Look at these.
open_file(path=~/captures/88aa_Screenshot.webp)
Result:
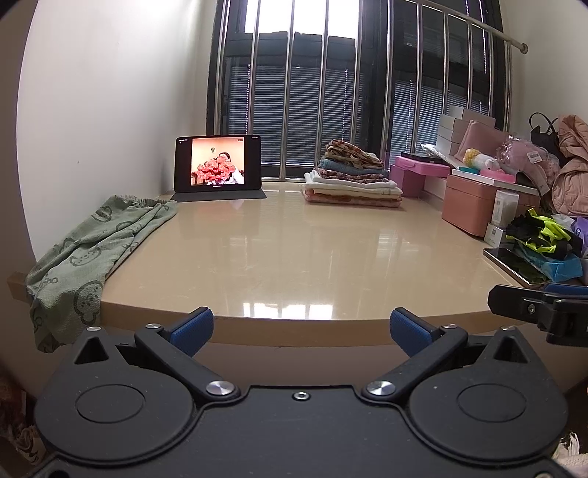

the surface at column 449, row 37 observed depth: 0.85 m
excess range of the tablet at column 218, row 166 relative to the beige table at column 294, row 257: 0.41 m
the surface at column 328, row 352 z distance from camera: 0.31 m
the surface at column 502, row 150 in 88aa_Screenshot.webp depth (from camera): 0.70 m
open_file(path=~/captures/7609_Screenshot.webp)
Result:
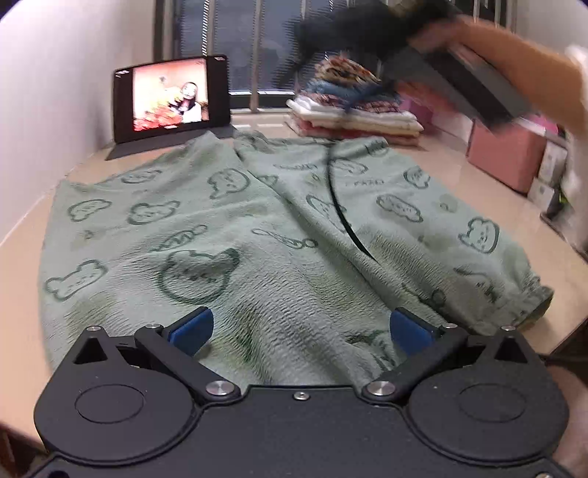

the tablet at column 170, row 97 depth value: 0.52 m
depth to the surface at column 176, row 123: 0.54 m
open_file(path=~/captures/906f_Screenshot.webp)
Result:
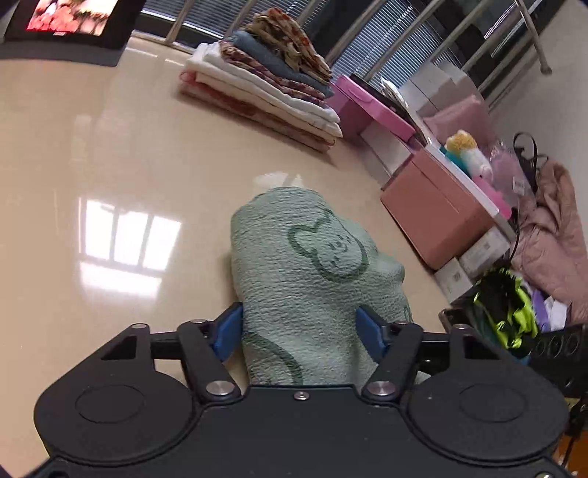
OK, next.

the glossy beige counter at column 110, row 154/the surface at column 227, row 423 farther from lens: the glossy beige counter at column 110, row 154
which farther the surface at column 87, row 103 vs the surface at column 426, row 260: the surface at column 426, row 260
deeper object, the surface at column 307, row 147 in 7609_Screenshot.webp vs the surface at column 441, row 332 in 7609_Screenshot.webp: the surface at column 307, row 147 in 7609_Screenshot.webp
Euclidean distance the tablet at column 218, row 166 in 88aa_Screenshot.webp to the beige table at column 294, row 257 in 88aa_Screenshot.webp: 0.55 m
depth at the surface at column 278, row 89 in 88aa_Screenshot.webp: 0.94 m
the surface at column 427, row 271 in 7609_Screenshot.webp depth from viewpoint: 0.19 m
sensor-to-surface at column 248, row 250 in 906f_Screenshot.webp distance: 0.16 m
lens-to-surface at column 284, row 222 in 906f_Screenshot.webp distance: 0.17 m
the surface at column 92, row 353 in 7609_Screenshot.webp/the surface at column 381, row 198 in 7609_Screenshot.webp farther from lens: the surface at column 381, row 198 in 7609_Screenshot.webp
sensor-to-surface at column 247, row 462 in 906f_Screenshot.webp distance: 0.04 m
